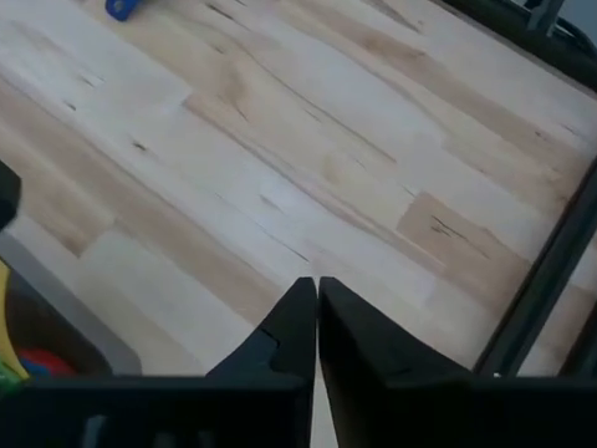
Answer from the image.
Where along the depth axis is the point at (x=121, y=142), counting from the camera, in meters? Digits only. 0.345
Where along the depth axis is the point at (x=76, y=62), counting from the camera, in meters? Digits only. 0.367
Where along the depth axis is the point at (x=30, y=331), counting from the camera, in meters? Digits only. 0.293
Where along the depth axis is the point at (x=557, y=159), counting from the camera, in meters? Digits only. 0.365
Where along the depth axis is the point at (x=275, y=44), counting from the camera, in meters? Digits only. 0.386
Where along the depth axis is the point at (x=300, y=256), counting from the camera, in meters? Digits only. 0.324
